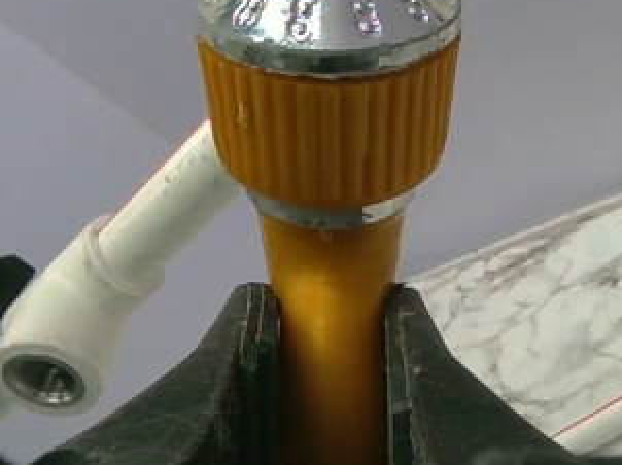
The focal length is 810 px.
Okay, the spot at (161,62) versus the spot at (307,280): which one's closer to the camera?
The spot at (307,280).

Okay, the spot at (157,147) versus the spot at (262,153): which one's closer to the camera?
The spot at (262,153).

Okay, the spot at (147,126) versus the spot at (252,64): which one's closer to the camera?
The spot at (252,64).

